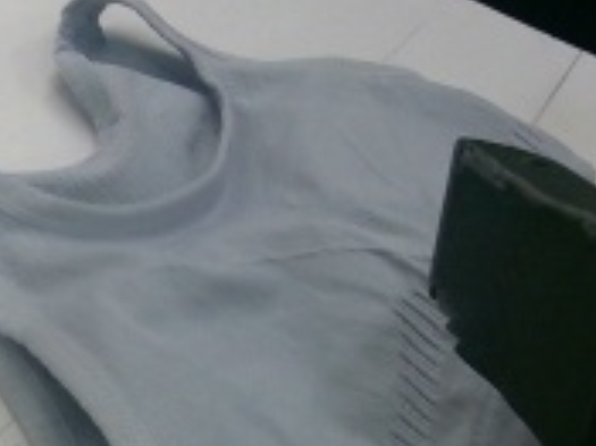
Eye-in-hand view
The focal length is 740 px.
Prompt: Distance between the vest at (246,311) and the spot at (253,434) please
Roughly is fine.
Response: It comes to 0.06m.

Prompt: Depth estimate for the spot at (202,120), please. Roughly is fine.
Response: 0.37m.

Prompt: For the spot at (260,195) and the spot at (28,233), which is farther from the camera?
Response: I'd go with the spot at (260,195).

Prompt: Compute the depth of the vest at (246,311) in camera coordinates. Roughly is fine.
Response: It's roughly 0.30m from the lens.

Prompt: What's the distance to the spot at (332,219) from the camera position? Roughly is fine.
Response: The spot at (332,219) sits about 0.35m away.

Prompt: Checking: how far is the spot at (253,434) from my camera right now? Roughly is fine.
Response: Somewhere near 0.26m.

